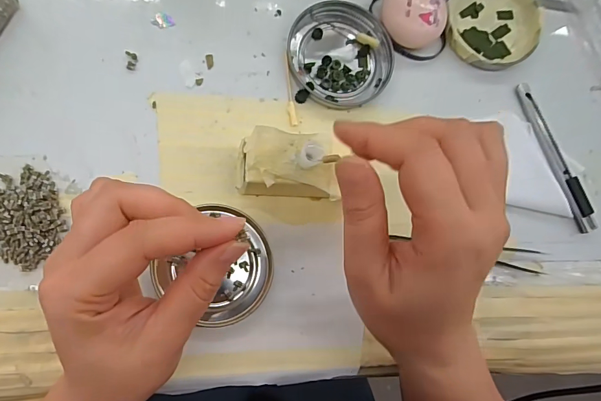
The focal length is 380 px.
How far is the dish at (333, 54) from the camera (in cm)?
28.6
